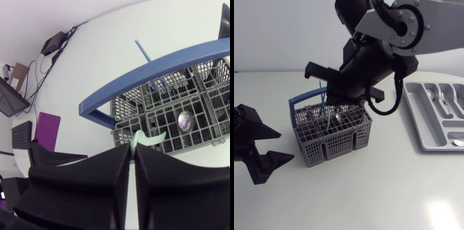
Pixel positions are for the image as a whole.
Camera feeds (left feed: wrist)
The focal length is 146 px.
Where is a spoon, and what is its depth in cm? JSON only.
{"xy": [185, 120], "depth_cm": 17.6}
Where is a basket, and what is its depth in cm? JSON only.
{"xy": [216, 137], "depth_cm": 17.0}
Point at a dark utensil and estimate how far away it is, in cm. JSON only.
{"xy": [226, 22], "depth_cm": 10.3}
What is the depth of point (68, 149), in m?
0.479
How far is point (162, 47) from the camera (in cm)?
40.3
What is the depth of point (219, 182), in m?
0.039
